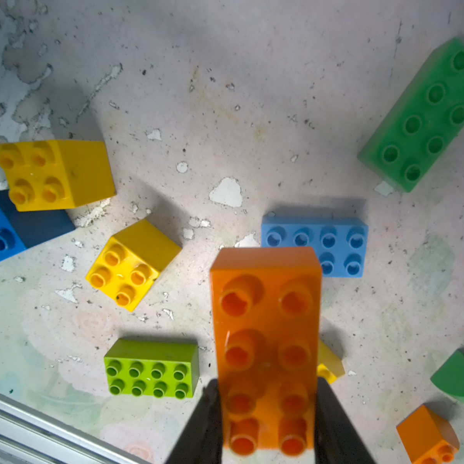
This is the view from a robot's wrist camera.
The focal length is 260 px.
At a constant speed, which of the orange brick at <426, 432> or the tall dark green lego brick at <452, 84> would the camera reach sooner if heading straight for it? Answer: the tall dark green lego brick
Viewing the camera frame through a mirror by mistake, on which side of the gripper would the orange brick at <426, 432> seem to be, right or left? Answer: left
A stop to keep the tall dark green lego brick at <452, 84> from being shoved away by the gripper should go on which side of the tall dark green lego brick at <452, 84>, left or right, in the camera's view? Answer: right
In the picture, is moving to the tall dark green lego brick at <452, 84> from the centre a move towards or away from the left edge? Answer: away from
